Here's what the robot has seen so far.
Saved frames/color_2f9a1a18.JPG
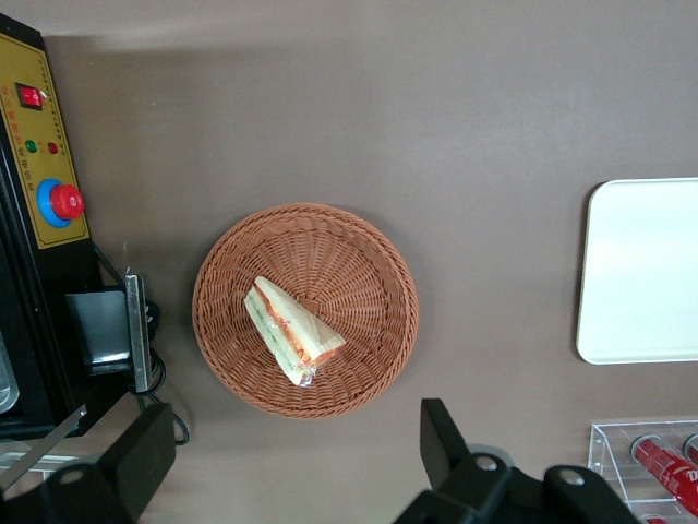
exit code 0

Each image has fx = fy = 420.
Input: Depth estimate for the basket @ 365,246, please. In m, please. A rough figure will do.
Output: 0.55
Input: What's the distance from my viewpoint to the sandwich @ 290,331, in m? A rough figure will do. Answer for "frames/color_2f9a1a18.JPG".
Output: 0.51
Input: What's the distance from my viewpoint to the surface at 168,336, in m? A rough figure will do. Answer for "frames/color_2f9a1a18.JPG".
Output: 0.61
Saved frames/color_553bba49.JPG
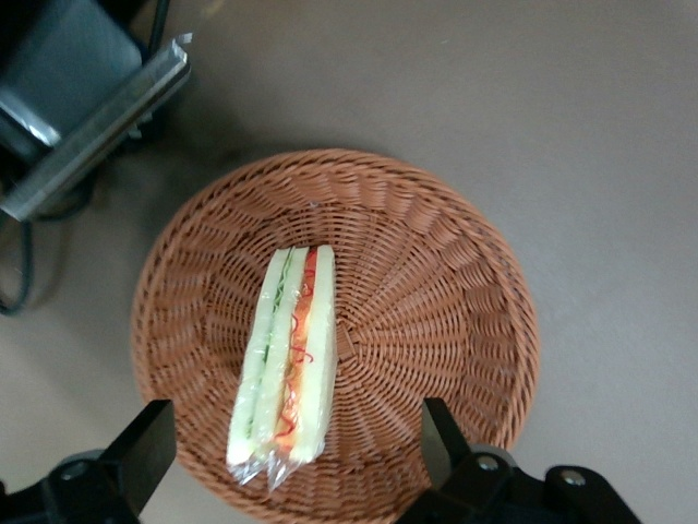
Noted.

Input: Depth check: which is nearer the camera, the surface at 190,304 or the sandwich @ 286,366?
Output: sandwich @ 286,366
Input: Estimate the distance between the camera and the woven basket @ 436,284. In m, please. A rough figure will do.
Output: 0.33
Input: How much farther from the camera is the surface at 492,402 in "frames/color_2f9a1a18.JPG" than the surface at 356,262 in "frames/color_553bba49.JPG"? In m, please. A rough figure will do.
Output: 0.31
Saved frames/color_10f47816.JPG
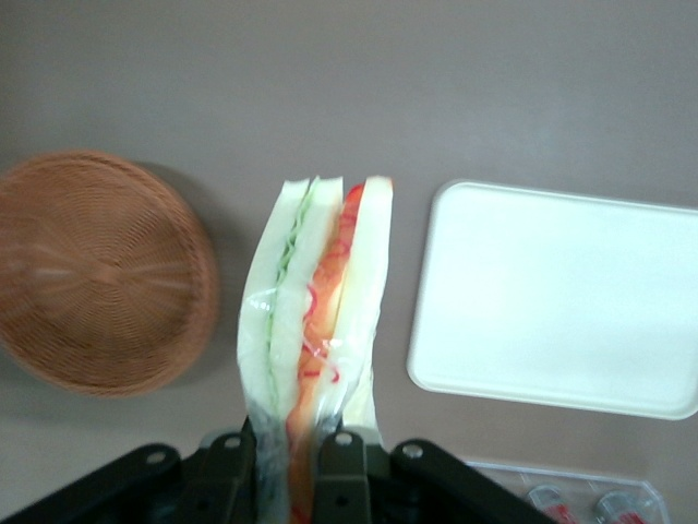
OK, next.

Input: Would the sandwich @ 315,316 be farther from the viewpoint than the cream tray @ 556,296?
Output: no
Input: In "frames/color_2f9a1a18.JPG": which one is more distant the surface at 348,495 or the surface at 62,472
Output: surface at 348,495
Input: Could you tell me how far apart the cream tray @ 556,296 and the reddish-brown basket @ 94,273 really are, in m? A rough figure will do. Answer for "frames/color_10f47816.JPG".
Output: 0.57
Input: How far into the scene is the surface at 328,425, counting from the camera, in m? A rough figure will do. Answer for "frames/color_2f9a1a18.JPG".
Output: 0.64
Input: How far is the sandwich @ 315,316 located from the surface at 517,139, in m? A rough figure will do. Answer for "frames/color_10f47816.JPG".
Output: 0.43
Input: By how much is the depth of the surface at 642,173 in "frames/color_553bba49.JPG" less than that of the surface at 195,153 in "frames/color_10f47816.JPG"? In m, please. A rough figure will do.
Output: 0.19
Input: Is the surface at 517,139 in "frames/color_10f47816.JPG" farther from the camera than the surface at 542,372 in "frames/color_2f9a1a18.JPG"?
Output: no
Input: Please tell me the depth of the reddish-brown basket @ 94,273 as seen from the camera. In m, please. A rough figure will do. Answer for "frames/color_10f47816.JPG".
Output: 0.52
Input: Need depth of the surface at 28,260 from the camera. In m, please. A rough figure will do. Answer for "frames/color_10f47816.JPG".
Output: 0.52
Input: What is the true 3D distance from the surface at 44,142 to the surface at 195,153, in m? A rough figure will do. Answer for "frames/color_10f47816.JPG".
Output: 0.19
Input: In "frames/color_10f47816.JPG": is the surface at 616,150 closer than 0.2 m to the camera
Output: no
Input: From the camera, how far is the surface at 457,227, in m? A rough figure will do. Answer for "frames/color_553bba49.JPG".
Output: 0.28
